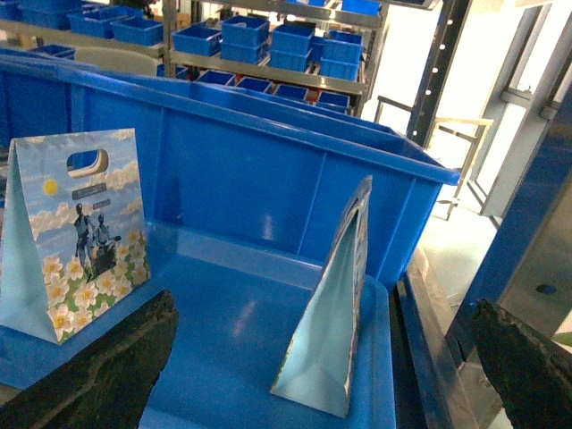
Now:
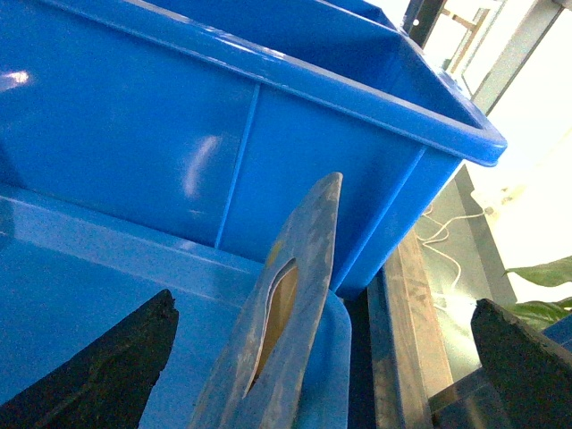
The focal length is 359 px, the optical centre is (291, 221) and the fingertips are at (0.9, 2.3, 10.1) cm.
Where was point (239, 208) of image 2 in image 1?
[312, 230]
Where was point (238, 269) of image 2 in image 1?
[312, 265]
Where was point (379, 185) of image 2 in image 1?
[394, 206]
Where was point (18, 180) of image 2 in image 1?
[181, 220]
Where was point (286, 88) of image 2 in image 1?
[340, 152]
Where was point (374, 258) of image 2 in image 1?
[398, 257]
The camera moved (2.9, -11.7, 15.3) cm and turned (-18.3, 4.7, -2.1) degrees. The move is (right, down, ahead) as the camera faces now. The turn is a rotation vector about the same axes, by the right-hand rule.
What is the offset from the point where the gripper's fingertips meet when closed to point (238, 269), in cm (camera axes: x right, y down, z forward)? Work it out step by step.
In image 1: (312, 265)
Lens distortion: small
With the camera's turn undone = (312, 265) rotated by (18.3, -4.7, 2.1) degrees = (283, 149)
Parallax in y = 149 − 269 = -120 px
Pixels from centre = 149 − 221 = -72 px
Depth = (focal length × move down − pixels from centre × move ahead) ÷ parallax = (359 × (-11.7) − (-72) × 15.3) ÷ (-120) = (-4200.3 − (-1101.6)) ÷ (-120) = -3098.7 ÷ (-120) = 25.8 cm
Right of the camera = (x − centre x) × depth ÷ focal length = (238 − 291) × 25.8 ÷ 359 = -3.8 cm
Down from the camera = (y − centre y) × depth ÷ focal length = (269 − 221) × 25.8 ÷ 359 = 3.4 cm
From the fingertips = (right, down, depth) − fingertips = (-3.8, 3.4, 25.8) − (0.9, 2.3, 10.1) = (-4.7, 1.1, 15.7) cm
If I closed now, would that point be between the fingertips? no
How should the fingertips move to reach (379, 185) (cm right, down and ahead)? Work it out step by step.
In image 1: (394, 206)
Lens distortion: small
With the camera's turn undone = (394, 206) rotated by (18.3, -4.7, 2.1) degrees = (371, 91)
Parallax in y = 91 − 185 = -94 px
Pixels from centre = 91 − 221 = -130 px
Depth = (focal length × move down − pixels from centre × move ahead) ÷ parallax = (359 × (-11.7) − (-130) × 15.3) ÷ (-94) = (-4200.3 − (-1989)) ÷ (-94) = -2211.3 ÷ (-94) = 23.5 cm
Right of the camera = (x − centre x) × depth ÷ focal length = (379 − 291) × 23.5 ÷ 359 = 5.8 cm
Down from the camera = (y − centre y) × depth ÷ focal length = (185 − 221) × 23.5 ÷ 359 = -2.4 cm
From the fingertips = (right, down, depth) − fingertips = (5.8, -2.4, 23.5) − (0.9, 2.3, 10.1) = (4.9, -4.7, 13.4) cm
If I closed now, would that point be between the fingertips? no
